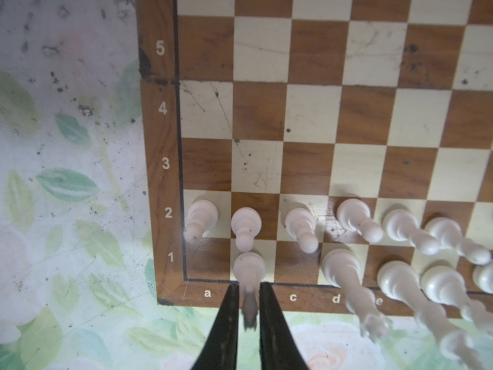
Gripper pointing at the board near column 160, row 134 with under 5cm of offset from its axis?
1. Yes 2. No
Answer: 2. No
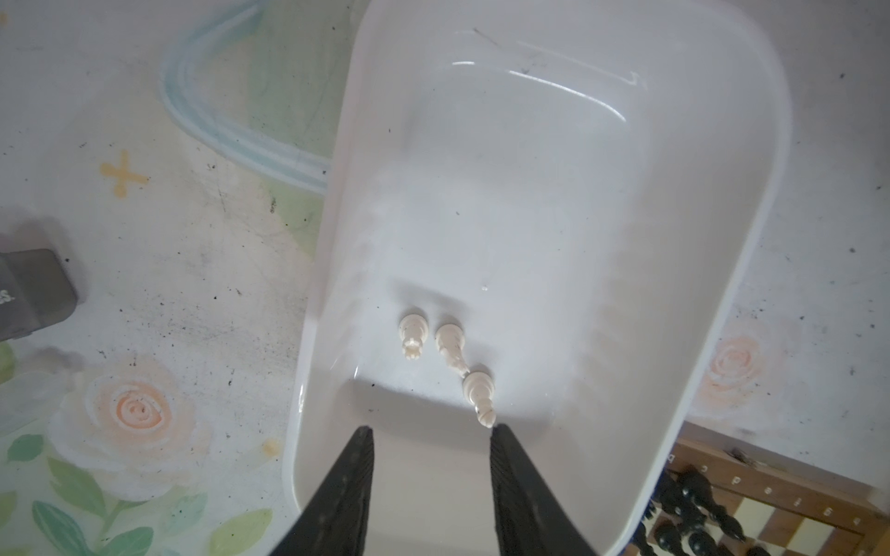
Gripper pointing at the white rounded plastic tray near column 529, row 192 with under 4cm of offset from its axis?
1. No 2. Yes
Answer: 1. No
